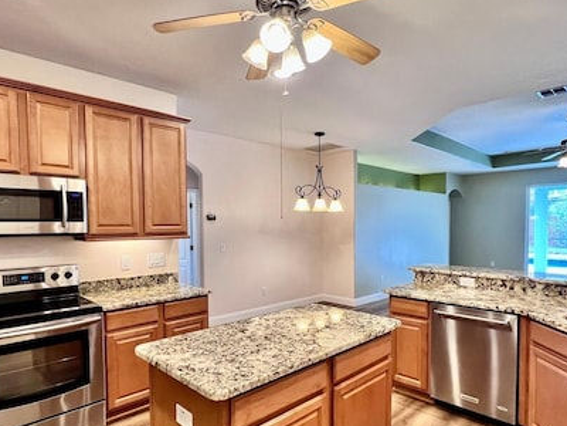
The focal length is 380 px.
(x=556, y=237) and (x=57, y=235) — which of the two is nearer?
(x=57, y=235)

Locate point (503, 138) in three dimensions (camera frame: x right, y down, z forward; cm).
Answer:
(374, -123, 663)

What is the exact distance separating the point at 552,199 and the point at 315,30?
877 cm

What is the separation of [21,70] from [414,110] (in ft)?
11.6

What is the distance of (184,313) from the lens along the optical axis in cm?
309

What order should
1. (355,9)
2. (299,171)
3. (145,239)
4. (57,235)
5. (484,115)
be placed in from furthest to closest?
(299,171), (484,115), (145,239), (57,235), (355,9)

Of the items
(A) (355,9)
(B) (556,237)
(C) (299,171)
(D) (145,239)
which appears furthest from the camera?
(B) (556,237)

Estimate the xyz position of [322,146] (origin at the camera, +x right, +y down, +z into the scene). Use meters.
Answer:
(0.63, -1.04, 6.33)

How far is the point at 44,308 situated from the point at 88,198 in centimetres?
85

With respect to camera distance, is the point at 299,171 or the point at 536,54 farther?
the point at 299,171

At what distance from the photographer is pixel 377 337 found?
2037 millimetres

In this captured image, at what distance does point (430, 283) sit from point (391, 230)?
371 centimetres

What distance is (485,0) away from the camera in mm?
2173

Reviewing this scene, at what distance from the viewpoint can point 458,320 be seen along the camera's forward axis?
2822 mm

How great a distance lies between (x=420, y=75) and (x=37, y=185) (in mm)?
3016

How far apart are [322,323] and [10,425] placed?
2009 millimetres

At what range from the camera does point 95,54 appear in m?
2.80

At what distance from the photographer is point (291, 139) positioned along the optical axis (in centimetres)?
569

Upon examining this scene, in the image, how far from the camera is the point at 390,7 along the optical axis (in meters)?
2.24

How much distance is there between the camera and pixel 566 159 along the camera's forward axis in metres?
5.06

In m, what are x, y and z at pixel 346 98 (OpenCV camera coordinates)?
(0.61, -1.09, 3.83)

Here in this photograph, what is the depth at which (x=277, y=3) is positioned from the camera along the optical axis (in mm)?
1777

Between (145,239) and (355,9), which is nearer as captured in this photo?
(355,9)
